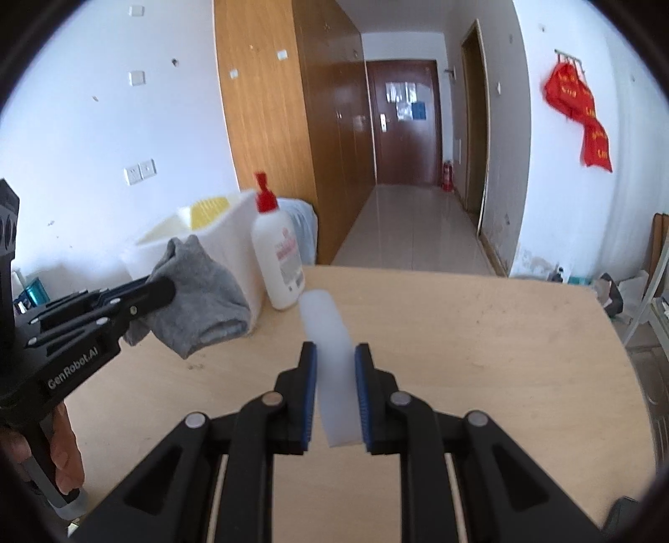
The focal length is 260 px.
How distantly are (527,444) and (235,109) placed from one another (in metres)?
1.911

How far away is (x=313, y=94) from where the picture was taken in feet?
4.231

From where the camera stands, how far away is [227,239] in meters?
0.290

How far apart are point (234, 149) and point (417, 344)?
1716 millimetres

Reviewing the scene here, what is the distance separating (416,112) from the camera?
290.0 centimetres

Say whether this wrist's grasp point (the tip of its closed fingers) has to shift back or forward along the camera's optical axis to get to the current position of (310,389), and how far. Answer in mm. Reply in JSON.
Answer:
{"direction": "back", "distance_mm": 45}

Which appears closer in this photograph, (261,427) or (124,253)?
(261,427)

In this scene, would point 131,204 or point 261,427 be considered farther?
point 131,204

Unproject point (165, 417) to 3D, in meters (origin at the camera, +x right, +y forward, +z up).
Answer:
(-0.206, 0.229, -0.162)

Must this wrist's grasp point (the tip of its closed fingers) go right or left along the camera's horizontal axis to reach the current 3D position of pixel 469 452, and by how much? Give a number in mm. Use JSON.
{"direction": "right", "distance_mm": 35}

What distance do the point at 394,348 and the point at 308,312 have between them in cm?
17.9

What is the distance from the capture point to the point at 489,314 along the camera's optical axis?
317 mm

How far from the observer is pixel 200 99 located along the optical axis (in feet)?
3.560

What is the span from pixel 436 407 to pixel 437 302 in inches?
6.66

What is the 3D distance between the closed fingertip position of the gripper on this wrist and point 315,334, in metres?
0.016

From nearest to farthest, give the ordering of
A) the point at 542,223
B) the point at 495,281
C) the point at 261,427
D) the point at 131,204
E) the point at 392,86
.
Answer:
the point at 261,427
the point at 495,281
the point at 131,204
the point at 542,223
the point at 392,86

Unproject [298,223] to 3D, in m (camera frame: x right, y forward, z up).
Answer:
(-0.214, 1.440, 0.349)

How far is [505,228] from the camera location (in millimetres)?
1416

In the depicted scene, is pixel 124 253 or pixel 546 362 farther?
pixel 124 253

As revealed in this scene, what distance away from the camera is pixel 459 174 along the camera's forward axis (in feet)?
9.043

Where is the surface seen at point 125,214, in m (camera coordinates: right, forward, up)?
(-0.959, 0.845, 0.319)

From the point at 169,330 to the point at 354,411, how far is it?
0.130m

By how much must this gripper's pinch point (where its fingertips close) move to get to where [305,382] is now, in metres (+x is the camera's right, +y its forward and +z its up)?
(-0.012, -0.044, 0.002)

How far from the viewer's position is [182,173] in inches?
44.49

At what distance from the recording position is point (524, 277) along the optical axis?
1.312m

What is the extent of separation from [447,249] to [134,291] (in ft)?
6.847

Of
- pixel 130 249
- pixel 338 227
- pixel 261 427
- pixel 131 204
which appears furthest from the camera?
pixel 338 227
